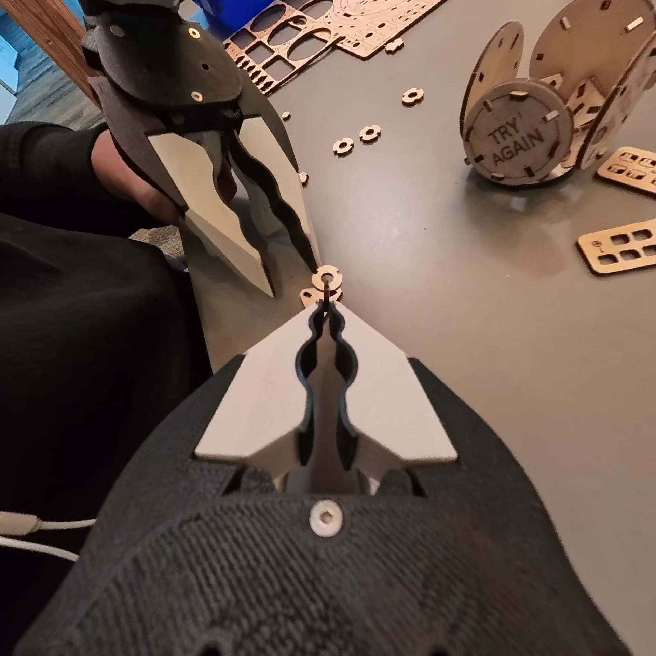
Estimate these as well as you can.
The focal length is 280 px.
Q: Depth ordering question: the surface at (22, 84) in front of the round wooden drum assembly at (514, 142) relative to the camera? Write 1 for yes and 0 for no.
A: 0
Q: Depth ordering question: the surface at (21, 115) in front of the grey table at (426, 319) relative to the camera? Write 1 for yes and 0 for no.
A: 0
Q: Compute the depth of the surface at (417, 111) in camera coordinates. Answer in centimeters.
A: It's roughly 22.5 centimeters from the lens.
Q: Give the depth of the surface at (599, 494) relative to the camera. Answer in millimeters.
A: That's 111 millimeters.
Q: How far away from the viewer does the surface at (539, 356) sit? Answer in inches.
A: Maybe 5.3 inches.
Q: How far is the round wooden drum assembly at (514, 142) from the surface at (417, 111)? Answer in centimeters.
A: I'd say 11.8 centimeters.
